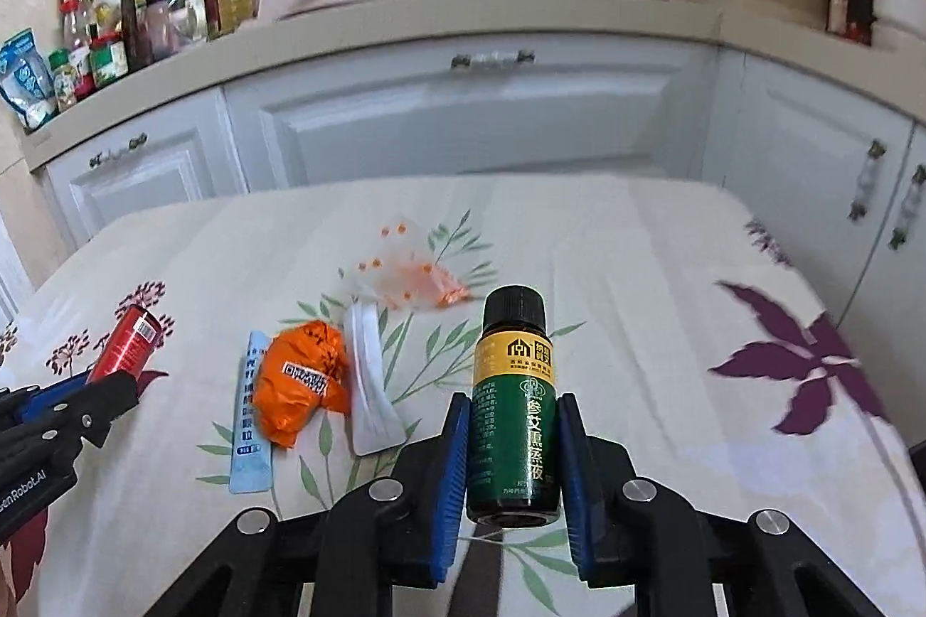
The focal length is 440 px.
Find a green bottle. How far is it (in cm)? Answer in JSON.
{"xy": [514, 410], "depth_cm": 10.6}
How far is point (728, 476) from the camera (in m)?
0.160
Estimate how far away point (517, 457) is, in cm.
9.7
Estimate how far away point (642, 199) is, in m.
0.358
